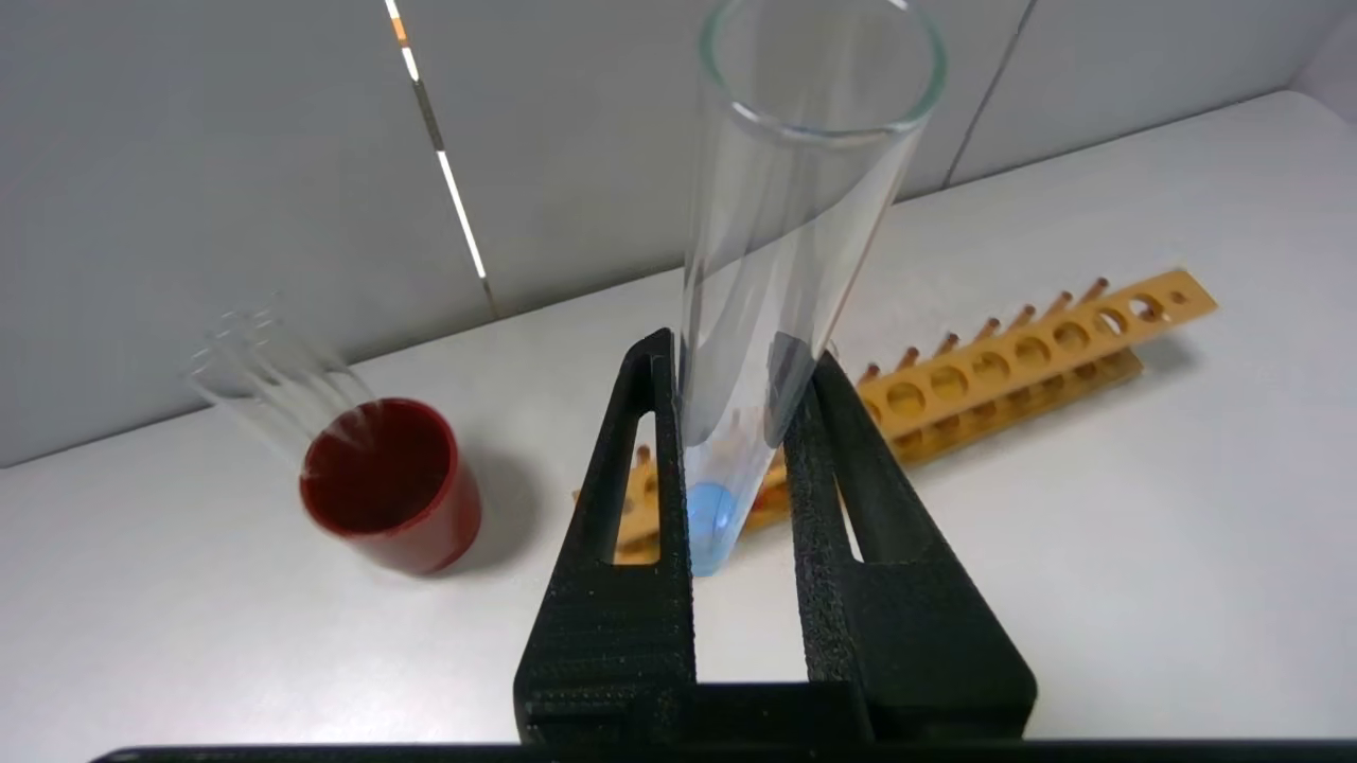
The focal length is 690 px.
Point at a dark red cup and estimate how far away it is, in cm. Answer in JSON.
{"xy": [388, 483], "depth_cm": 41.7}
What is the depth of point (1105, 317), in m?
0.427
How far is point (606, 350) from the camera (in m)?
0.506
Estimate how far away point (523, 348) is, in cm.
50.7
